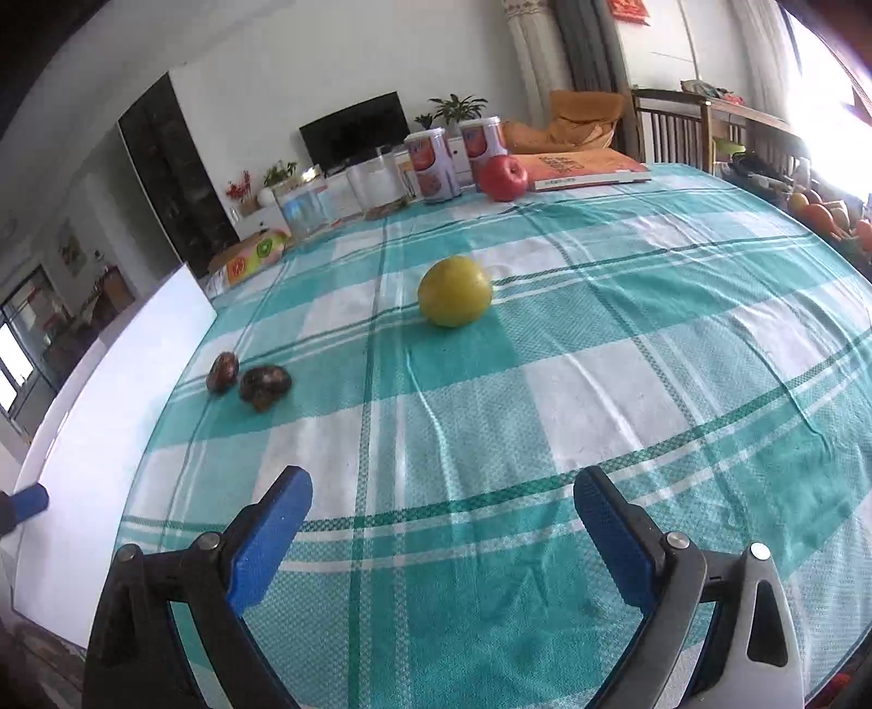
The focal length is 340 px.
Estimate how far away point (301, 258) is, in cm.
47.0
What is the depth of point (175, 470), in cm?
21.2
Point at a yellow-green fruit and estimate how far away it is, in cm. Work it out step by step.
Location: (455, 291)
Opposite edges: (428, 319), (479, 268)
Size in the image = √((479 - 428)² + (319 - 268)²) = 72 px
True size ≈ 4.9 cm
Depth = focal length × true size / size in the image = 340 × 4.9 / 72 = 23.1 cm
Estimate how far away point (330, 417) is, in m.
0.207
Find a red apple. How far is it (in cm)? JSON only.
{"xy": [501, 180], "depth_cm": 38.4}
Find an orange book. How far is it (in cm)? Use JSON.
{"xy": [549, 170], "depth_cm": 41.5}
